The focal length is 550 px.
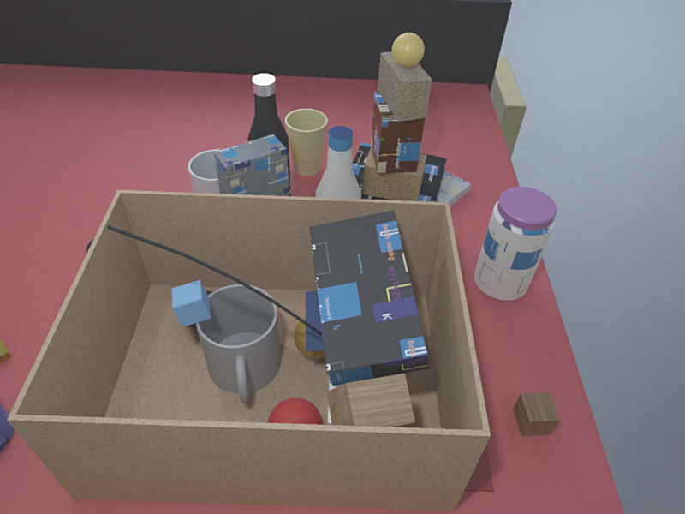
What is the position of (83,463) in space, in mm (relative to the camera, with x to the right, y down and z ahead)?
(-241, 191, 510)

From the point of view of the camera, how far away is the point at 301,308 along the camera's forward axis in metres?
0.757

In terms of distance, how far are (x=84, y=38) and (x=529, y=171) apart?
1.737m

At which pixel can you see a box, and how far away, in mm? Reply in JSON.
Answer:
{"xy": [366, 300], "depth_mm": 560}

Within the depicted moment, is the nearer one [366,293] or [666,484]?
[366,293]

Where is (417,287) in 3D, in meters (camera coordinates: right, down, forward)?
(0.105, 0.043, 0.771)

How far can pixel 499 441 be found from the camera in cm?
63.7

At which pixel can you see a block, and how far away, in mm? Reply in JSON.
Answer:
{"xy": [372, 403], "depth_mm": 484}

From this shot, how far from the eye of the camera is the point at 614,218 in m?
2.098

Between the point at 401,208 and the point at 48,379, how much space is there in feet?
1.364

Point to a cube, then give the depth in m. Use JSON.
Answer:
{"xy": [191, 303], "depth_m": 0.593}

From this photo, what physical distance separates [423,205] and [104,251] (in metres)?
0.373

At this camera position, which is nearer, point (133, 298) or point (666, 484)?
point (133, 298)

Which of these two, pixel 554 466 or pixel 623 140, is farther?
pixel 623 140

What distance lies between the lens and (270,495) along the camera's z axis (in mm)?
558

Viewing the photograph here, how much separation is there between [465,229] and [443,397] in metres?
0.342

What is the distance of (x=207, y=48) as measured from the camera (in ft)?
3.871

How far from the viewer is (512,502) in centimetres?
58.9

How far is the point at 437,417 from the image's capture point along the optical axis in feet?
2.132

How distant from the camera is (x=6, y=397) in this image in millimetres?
656
